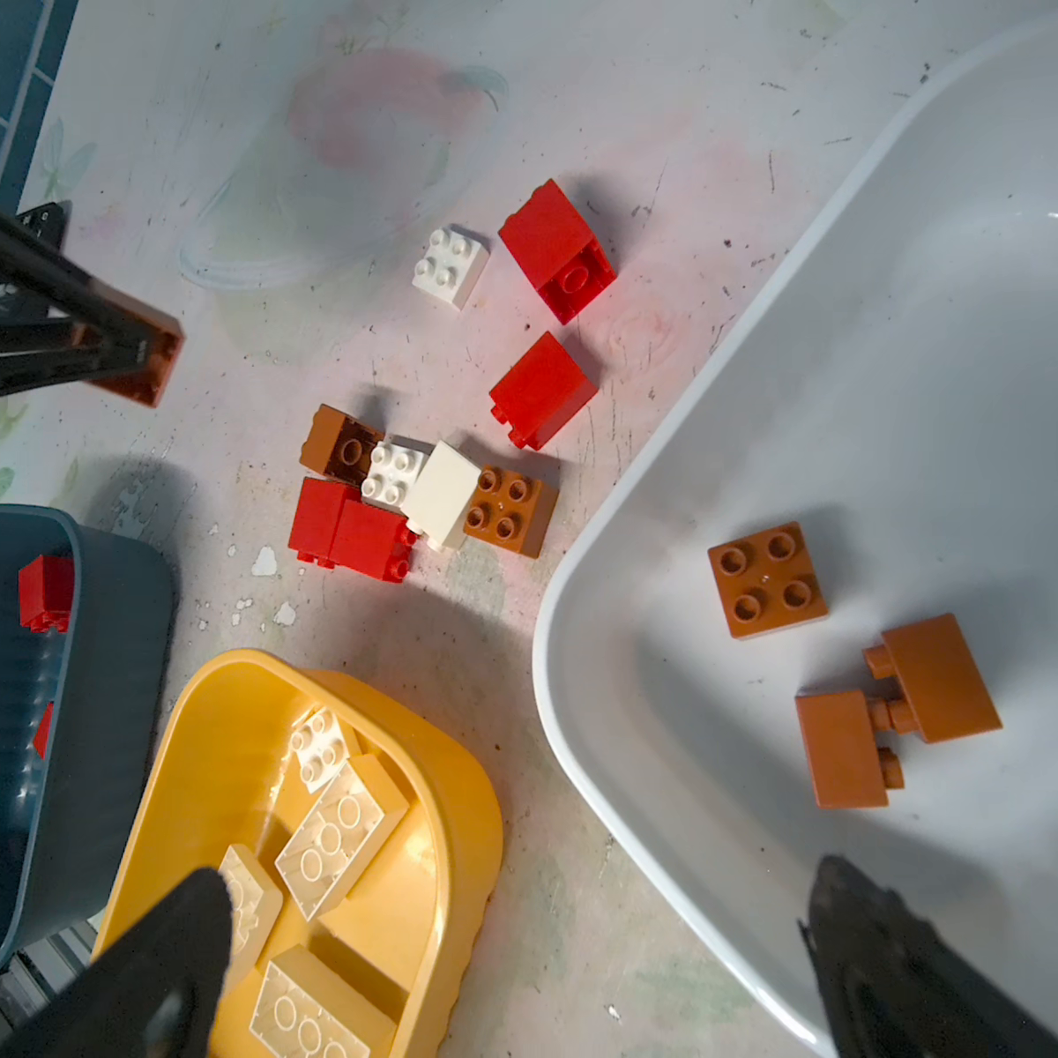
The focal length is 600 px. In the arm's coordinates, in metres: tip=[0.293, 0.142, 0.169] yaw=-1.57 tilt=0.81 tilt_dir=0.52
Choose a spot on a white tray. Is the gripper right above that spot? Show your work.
White tray: at (1020, 383)
Going straight down, the gripper lands at: (690, 769)
Offset right in the picture: about 0.116 m
Offset up in the picture: about 0.122 m
Picture right, in the arm's axes = (cos(yaw), sin(yaw)) = (cos(-1.57), sin(-1.57)) = (0.001, -1.000)
Picture up, in the arm's axes = (-sin(yaw), cos(yaw)) = (1.000, 0.001)
Move = offset right * picture right + offset up * picture up = 0.116 * (0.001, -1.000) + 0.122 * (1.000, 0.001) = (0.122, -0.116) m
Target = tip + move = (0.293, 0.142) + (0.122, -0.116) = (0.415, 0.026) m
Length of the move = sqrt(0.122^2 + (-0.116)^2) = 0.168 m
Lined up (within 0.02 m)? 0.168 >= 0.02, so no
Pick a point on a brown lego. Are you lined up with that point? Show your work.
Brown lego: at (762, 567)
Going straight down, the gripper lands at: (690, 769)
Offset right in the picture: about 0.033 m
Offset up in the picture: about 0.068 m
Picture right, in the arm's axes = (cos(yaw), sin(yaw)) = (cos(-1.57), sin(-1.57)) = (0.001, -1.000)
Picture up, in the arm's axes = (-sin(yaw), cos(yaw)) = (1.000, 0.001)
Move = offset right * picture right + offset up * picture up = 0.033 * (0.001, -1.000) + 0.068 * (1.000, 0.001) = (0.068, -0.033) m
Target = tip + move = (0.293, 0.142) + (0.068, -0.033) = (0.361, 0.109) m
Length of the move = sqrt(0.068^2 + (-0.033)^2) = 0.076 m
Lined up (within 0.02 m)? 0.076 >= 0.02, so no
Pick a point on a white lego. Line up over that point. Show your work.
White lego: at (356, 813)
Going straight down, the gripper lands at: (690, 769)
Offset right in the picture: about -0.151 m
Offset up in the picture: about -0.025 m
Picture right, in the arm's axes = (cos(yaw), sin(yaw)) = (cos(-1.57), sin(-1.57)) = (0.001, -1.000)
Picture up, in the arm's axes = (-sin(yaw), cos(yaw)) = (1.000, 0.001)
Move = offset right * picture right + offset up * picture up = -0.151 * (0.001, -1.000) + (-0.025) * (1.000, 0.001) = (-0.025, 0.151) m
Target = tip + move = (0.293, 0.142) + (-0.025, 0.151) = (0.268, 0.293) m
Length of the move = sqrt((-0.025)^2 + 0.151^2) = 0.153 m
Lined up before moving (within 0.02 m)? 0.153 >= 0.02, so no
